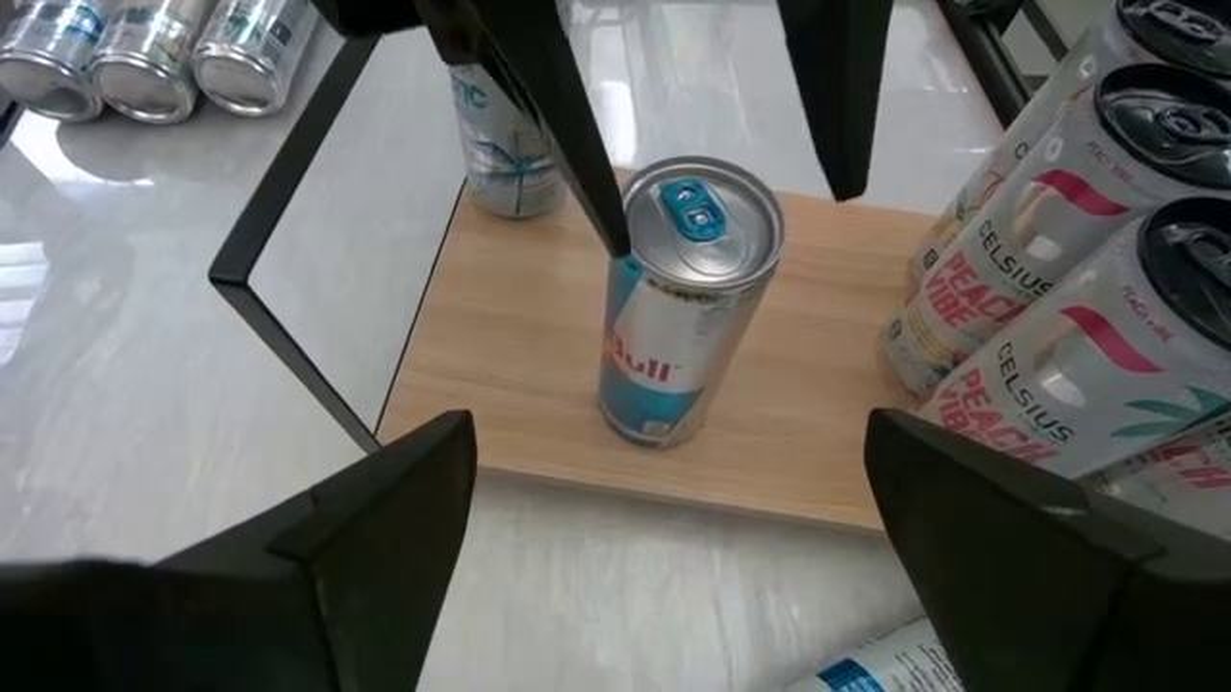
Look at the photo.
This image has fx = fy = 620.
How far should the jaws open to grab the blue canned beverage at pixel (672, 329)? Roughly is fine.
Somewhere near 5 cm.

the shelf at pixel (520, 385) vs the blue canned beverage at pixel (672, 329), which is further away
The shelf is further.

